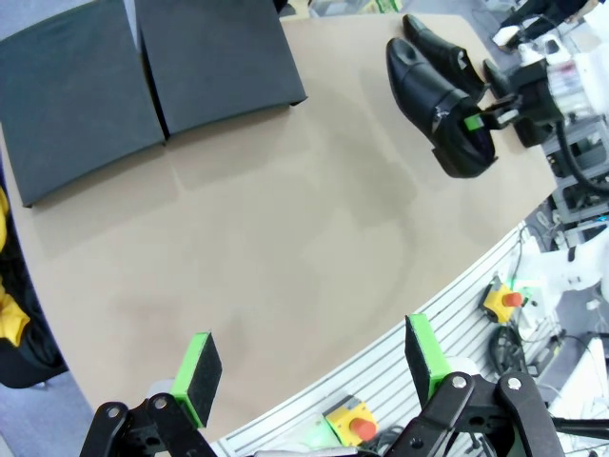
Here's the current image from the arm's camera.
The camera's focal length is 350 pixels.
Which lies at the greater depth: the spot at pixel 155,123 or the spot at pixel 312,210?

spot at pixel 312,210

Give me the depth of the spot at pixel 323,183. Report lengths in cm. Digits only.

55.0

Is the separation between the spot at pixel 445,236 and the camera under 40 cm? Write 1 for yes and 0 for no.

0

From this vantage point, how far off is the spot at pixel 149,81, in cm? Digits only.

41.3

Less than 30 cm between the lens and the spot at pixel 30,381? Write 1 for yes and 0 for no.

0

Depth to the spot at pixel 63,164, please. Report lengths in cm. Digits only.

35.2

